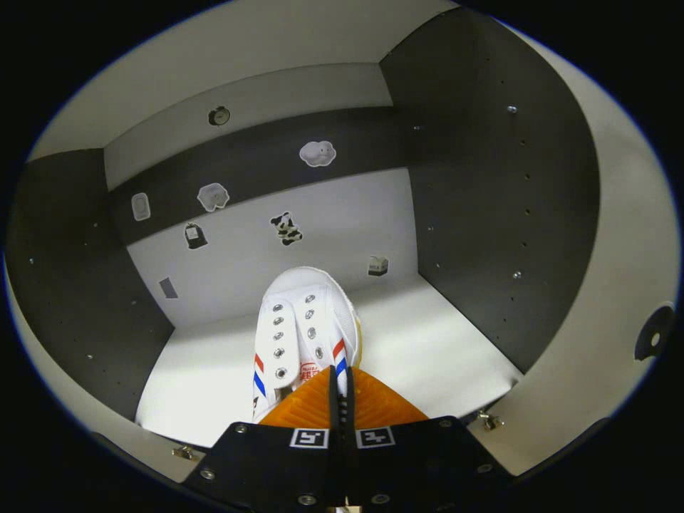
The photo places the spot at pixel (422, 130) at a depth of 9.3 inches.
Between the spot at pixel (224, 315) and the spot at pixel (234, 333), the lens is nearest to the spot at pixel (234, 333).
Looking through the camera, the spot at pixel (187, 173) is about 11.5 inches away.
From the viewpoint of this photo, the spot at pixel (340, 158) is 13.3 inches away.
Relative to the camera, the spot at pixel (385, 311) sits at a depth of 13.6 inches.
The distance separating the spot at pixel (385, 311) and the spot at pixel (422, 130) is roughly 11.9 inches.
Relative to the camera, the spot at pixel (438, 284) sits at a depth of 14.0 inches.
